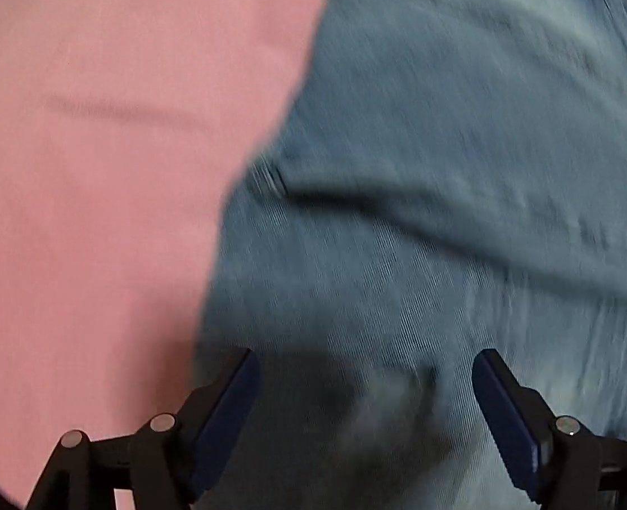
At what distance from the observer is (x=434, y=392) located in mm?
141

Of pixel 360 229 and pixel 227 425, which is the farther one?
pixel 360 229

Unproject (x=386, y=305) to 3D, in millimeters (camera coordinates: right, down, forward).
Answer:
(31, 21, 143)

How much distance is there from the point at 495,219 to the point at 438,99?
6.8 centimetres

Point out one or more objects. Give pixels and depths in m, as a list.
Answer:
- blue denim jacket (505,154): 0.150 m
- pink bed cover (83,137): 0.183 m

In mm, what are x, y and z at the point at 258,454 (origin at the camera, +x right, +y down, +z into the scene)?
(-29, 94, 146)

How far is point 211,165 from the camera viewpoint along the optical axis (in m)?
0.17

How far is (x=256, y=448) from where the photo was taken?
0.481ft

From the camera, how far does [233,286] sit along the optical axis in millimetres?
160

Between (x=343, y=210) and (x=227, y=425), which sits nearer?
(x=227, y=425)

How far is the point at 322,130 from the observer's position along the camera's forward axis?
153 millimetres

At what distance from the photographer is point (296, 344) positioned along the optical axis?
151 millimetres

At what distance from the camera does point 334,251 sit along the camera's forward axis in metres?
0.15

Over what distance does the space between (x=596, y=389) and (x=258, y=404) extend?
181 mm

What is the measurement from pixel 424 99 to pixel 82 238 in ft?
0.67

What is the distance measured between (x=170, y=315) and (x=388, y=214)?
0.11 metres

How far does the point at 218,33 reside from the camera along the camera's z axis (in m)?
0.19
